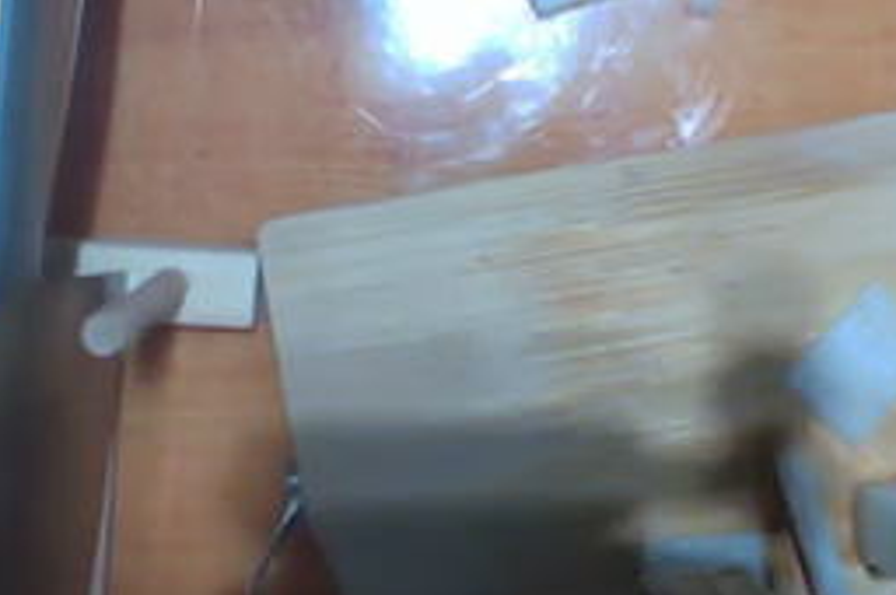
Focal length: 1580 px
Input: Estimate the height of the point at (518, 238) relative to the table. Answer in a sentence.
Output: Measured up from the table, the point at (518, 238) is at 0.6 inches.
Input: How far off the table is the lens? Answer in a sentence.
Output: The camera is 16.3 inches above the table.
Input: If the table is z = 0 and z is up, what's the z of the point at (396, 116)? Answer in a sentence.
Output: The point at (396, 116) is 0.0 inches above the table.
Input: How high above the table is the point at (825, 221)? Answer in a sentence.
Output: Measured up from the table, the point at (825, 221) is at 0.7 inches.
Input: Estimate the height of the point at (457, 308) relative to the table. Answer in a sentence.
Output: The point at (457, 308) is 0.6 inches above the table.
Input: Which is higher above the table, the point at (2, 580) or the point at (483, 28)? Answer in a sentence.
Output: The one that's higher is the point at (2, 580).
